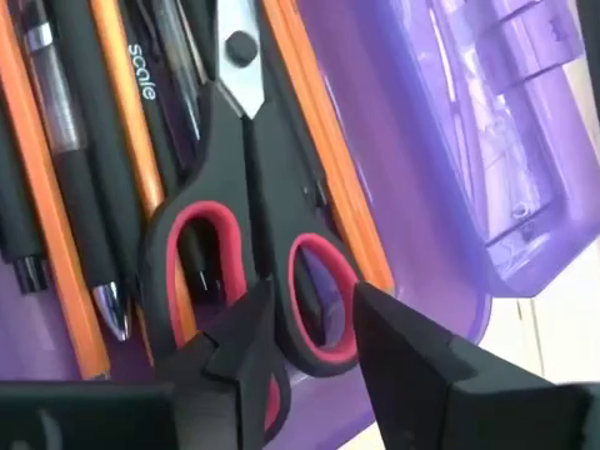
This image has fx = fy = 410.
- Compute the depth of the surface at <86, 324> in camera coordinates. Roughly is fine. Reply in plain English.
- Approximately 10 centimeters.
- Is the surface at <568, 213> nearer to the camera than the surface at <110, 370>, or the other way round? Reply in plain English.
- Pretty sure it's the surface at <110, 370>.
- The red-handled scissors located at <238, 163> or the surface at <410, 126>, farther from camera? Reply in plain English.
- The farther one is the surface at <410, 126>.
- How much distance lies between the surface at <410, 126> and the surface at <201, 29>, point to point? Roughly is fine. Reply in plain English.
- My estimate is 8 centimeters.
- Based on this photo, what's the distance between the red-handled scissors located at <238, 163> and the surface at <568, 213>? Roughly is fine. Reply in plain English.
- 19 centimeters
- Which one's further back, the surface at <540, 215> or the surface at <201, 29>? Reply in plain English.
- The surface at <540, 215> is further away.
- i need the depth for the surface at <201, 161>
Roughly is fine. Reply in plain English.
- I'd estimate 11 centimeters.
